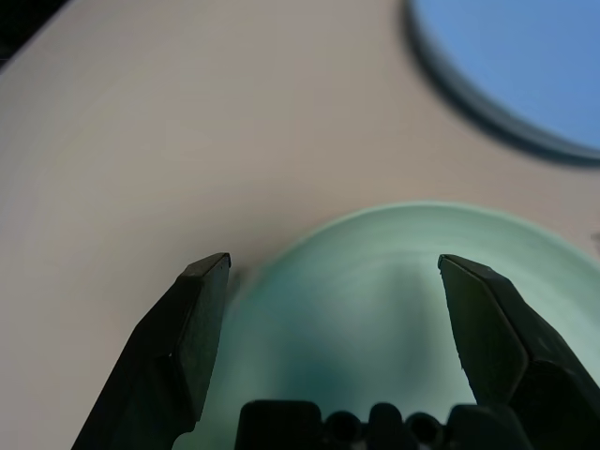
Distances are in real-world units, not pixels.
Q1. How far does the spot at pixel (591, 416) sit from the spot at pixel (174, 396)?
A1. 7.9 cm.

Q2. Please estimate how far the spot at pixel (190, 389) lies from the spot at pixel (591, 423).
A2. 7.6 cm.

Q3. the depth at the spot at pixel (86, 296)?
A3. 14.1 cm.

